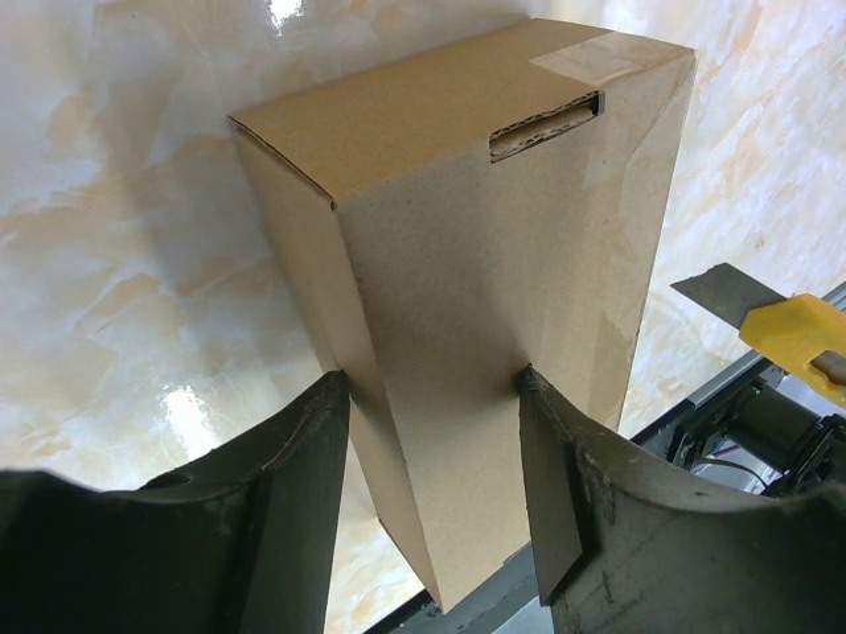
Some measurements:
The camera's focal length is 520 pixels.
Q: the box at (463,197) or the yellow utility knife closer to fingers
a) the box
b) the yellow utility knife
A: a
